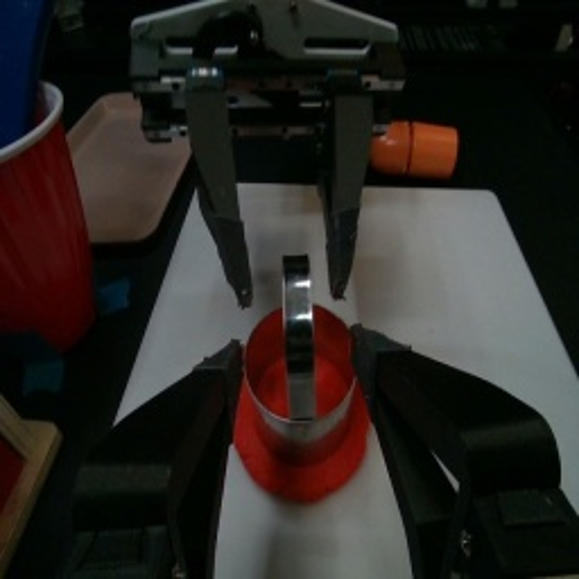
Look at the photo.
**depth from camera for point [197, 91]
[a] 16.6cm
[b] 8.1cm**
[a]

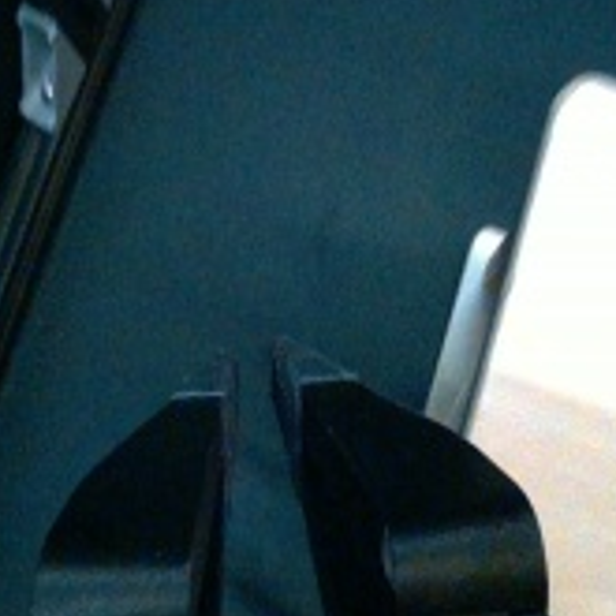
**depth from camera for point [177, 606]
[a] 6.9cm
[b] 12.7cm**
[a]

